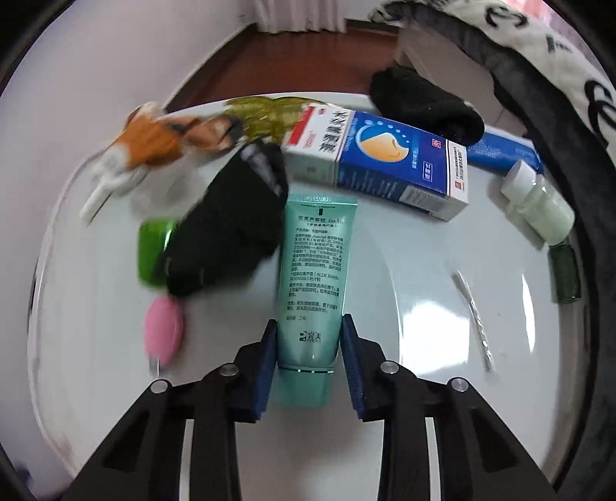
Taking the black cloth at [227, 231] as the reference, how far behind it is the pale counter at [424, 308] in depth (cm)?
Roughly 2.2 cm.

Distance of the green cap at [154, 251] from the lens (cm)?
It's roughly 12.6 cm from the lens.

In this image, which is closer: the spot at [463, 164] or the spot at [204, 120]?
The spot at [463, 164] is the nearer one.

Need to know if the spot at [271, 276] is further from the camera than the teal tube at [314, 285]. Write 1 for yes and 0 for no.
1

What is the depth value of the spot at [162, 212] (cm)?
About 15.5 cm from the camera.

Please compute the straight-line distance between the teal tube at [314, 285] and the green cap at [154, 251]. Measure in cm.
Roughly 10.3 cm.

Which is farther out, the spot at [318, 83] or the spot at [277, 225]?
The spot at [318, 83] is the more distant one.

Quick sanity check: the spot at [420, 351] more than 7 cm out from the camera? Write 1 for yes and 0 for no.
1

